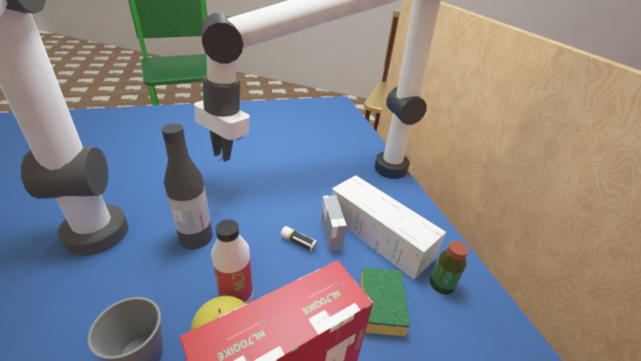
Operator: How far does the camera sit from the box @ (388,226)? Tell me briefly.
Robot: Estimated at 58.7 cm.
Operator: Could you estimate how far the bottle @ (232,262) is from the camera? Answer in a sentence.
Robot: It's roughly 45.5 cm from the lens.
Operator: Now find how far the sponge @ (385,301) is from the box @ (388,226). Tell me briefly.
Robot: About 12.9 cm apart.
